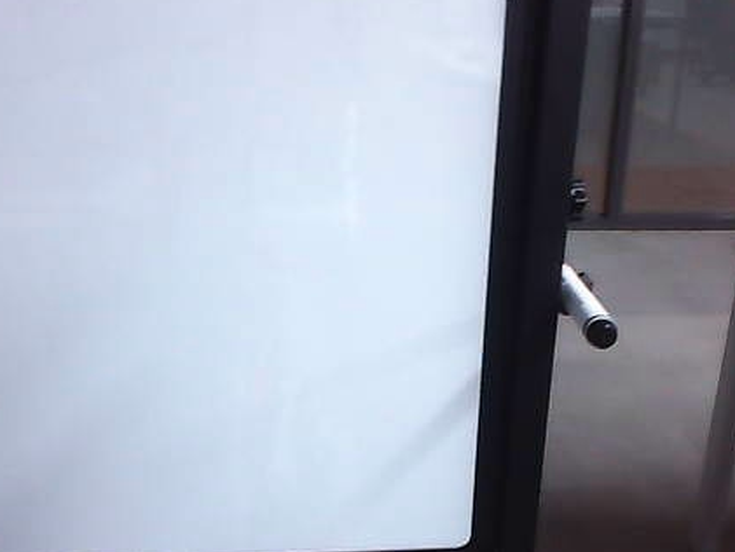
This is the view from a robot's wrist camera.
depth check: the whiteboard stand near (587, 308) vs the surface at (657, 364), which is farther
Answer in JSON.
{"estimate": "surface at (657, 364)"}

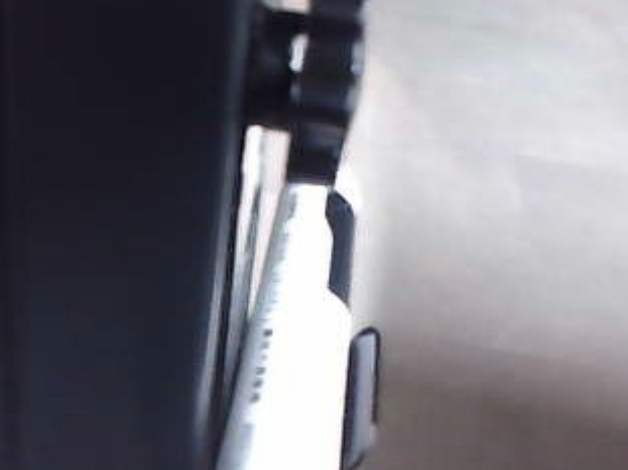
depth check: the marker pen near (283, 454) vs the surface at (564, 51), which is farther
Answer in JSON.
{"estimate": "surface at (564, 51)"}

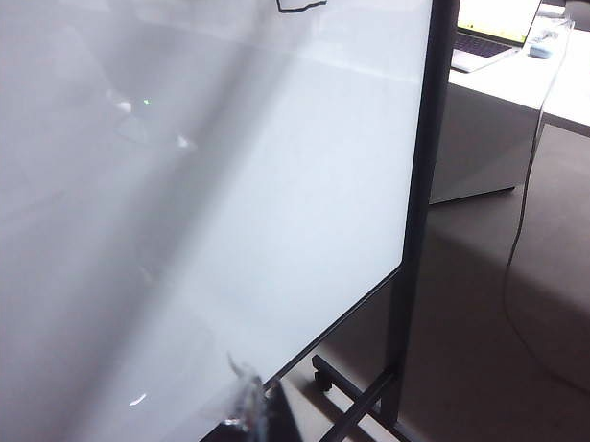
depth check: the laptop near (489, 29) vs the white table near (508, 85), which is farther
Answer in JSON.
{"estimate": "laptop"}

